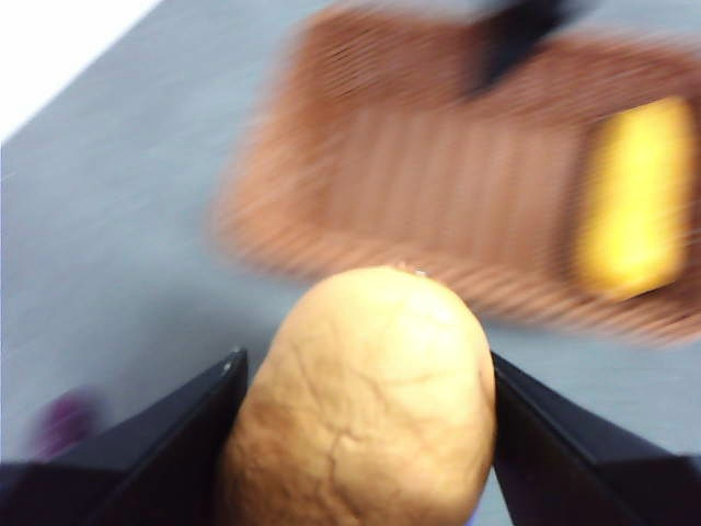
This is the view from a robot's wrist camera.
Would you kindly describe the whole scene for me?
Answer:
A rounded, tan-orange object that looks like a potato is held between dark gripper fingers in the foreground. Behind it, a brown basket with a yellow object inside rests on a grey surface. A small dark purple item is also visible at the lower left.
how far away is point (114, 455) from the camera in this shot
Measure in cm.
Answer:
8
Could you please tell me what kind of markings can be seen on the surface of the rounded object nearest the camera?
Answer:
Thin, crack-like lines
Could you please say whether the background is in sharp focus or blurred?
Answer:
It is blurred
